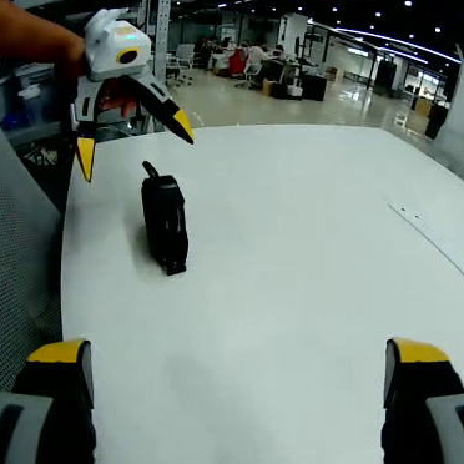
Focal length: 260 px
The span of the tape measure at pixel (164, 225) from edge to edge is 4.4 centimetres.
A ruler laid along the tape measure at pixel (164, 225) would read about 11.6 centimetres.
